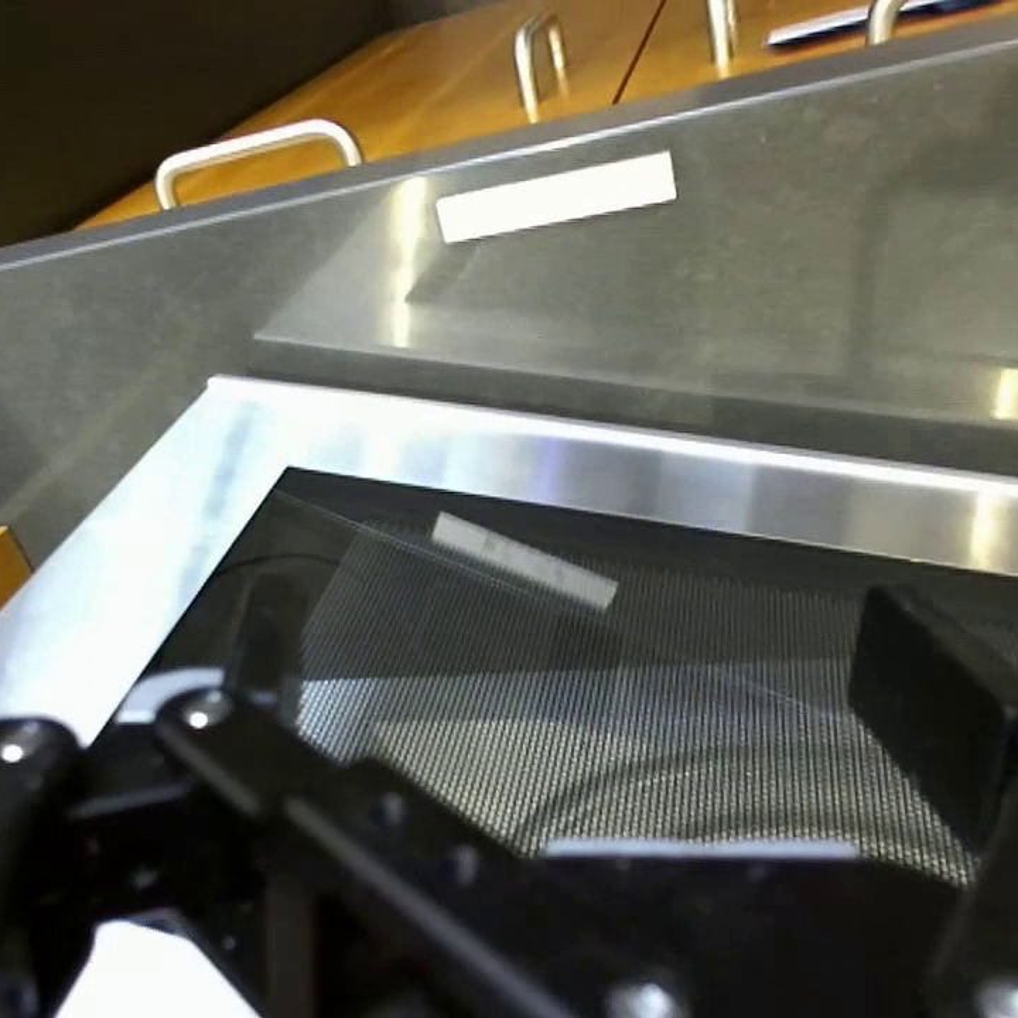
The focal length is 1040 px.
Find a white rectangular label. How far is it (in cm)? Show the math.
Location: (569, 195)
Opposite edges: (438, 223), (673, 175)
Apparent size = √((673 − 438)² + (223 − 175)²) = 240 px
Physical size ≈ 7.8 cm
Distance from the camera = focal length × physical size / apparent size = 1040 × 7.8 / 240 = 33.8 cm
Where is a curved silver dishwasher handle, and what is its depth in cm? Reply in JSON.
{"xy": [229, 153], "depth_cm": 48.6}
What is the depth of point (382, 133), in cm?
63.6
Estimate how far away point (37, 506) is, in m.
0.488
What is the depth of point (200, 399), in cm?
41.8
